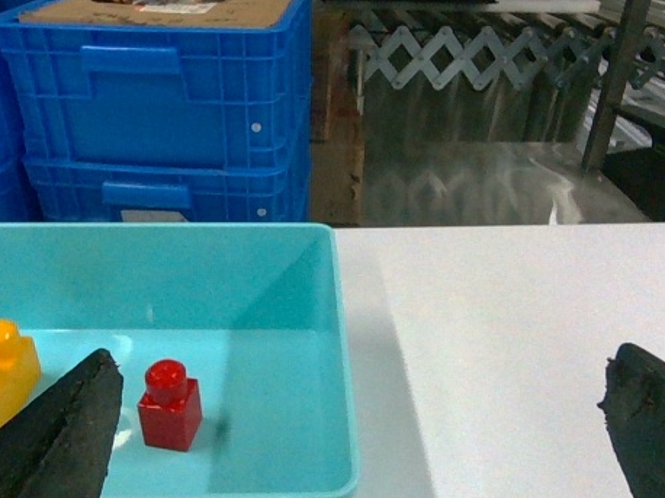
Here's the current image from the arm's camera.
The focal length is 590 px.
Gripper needs to go left or right to reach the blue box at (235, 301)?
Answer: Going by the photo, left.
Gripper needs to go left or right to reach the red block?
Answer: Going by the photo, left.
Would the hand remain short of the red block following a 0.1 m forward move along its axis?
Answer: Yep
In gripper-forward terms, how far away is the blue box at (235, 301) from the tips? Roughly is fine.
Answer: 0.30 m from the fingertips.
